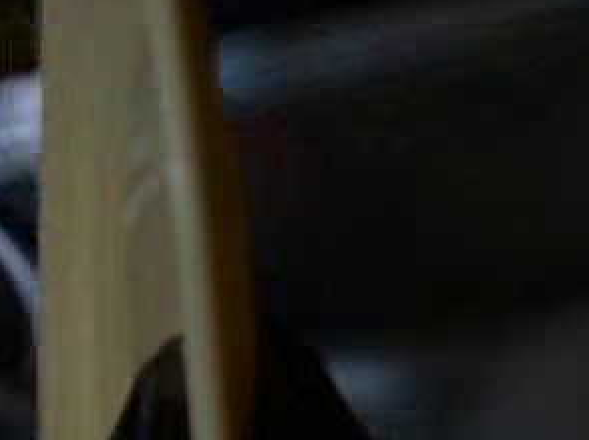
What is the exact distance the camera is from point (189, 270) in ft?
0.237

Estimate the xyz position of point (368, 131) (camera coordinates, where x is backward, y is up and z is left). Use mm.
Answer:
(-405, 43, -34)

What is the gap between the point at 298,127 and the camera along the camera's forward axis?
0.405 meters

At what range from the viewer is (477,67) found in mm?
387

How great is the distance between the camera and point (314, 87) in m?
0.398

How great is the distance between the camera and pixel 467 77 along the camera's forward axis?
39.0cm

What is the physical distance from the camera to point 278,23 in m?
0.407

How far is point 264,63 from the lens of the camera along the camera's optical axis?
398 millimetres

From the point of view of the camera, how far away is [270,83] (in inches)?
15.73

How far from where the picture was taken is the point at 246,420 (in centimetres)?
7.3
